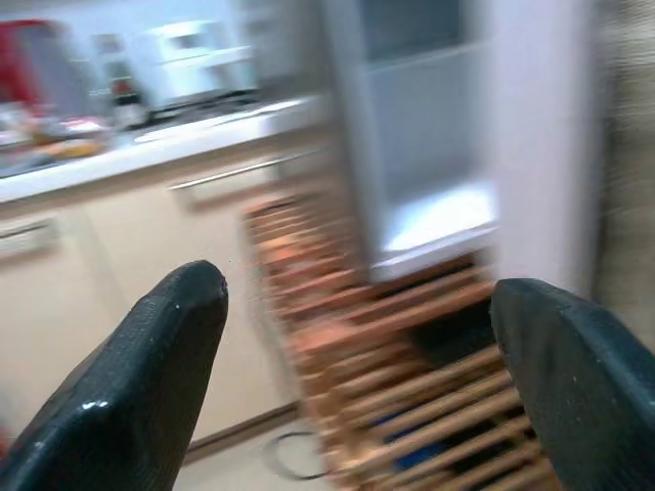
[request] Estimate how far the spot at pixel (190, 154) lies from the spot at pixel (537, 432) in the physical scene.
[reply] 0.812m.
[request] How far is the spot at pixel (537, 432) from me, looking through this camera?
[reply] 0.083m.
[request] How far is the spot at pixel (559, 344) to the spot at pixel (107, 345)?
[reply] 0.078m.
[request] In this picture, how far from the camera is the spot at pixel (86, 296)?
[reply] 0.839m.
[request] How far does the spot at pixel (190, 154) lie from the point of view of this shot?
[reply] 0.801m.
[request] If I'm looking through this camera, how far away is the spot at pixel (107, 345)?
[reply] 0.066m.
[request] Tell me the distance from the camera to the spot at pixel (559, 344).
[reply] 0.075m.
